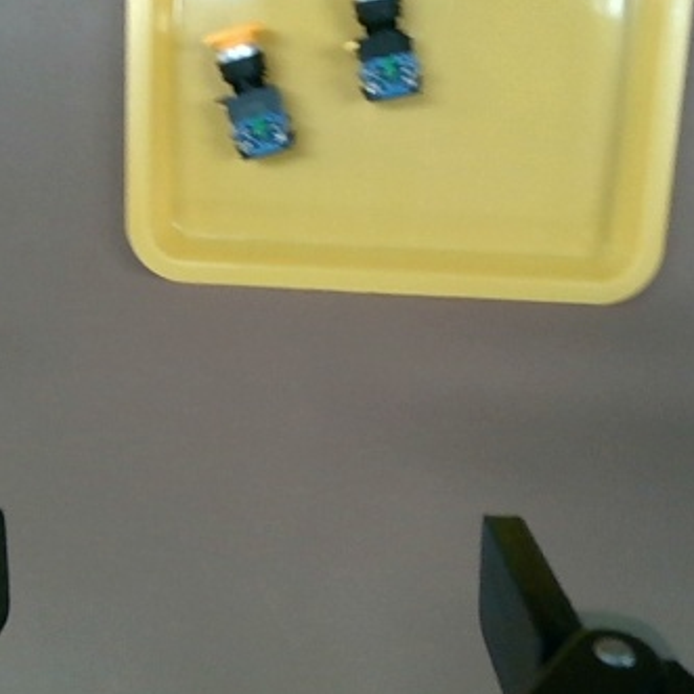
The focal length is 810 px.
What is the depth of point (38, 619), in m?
0.598
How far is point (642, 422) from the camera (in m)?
0.542
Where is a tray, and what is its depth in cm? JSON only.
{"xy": [531, 149], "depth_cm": 51.8}
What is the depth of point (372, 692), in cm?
58.9
